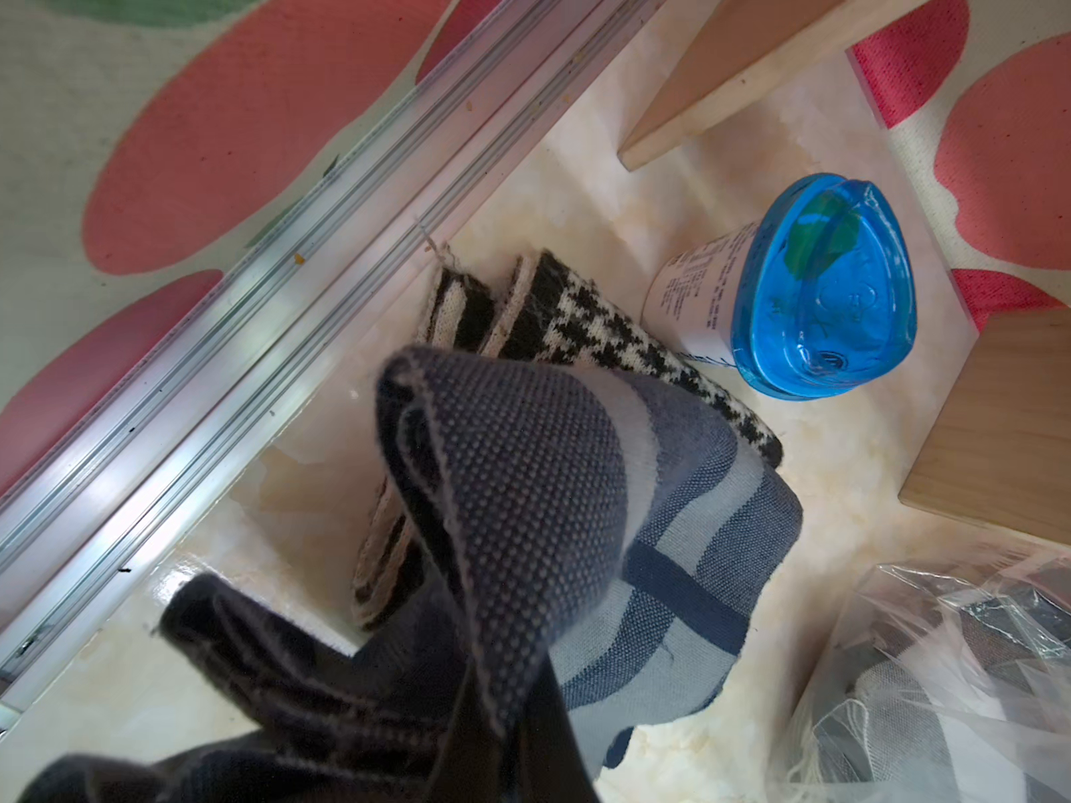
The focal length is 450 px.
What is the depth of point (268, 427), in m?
0.223
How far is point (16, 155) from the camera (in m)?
0.085
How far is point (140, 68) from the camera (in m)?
0.090
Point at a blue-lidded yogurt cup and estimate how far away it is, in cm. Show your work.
Location: (787, 299)
Endpoints: (742, 228), (844, 391)
Apparent size = √((844 − 742)² + (391 − 228)²) = 192 px
Actual size ≈ 8.7 cm
Distance = focal length × actual size / apparent size = 450 × 8.7 / 192 = 20.4 cm
